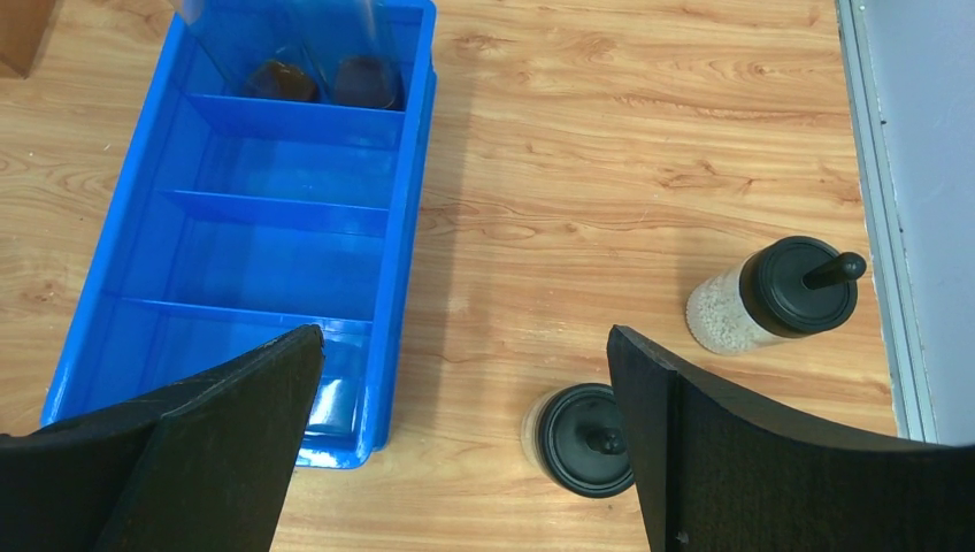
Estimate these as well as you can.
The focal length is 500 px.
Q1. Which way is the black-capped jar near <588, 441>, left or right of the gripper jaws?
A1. To reach the black-capped jar near <588, 441>, the hand has to go right.

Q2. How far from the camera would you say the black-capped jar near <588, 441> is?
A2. The depth of the black-capped jar near <588, 441> is 0.268 m.

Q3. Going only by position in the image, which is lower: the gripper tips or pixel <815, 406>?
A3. Pixel <815, 406> is lower in the image.

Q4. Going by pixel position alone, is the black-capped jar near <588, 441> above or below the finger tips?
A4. The black-capped jar near <588, 441> appears below the finger tips in the image.

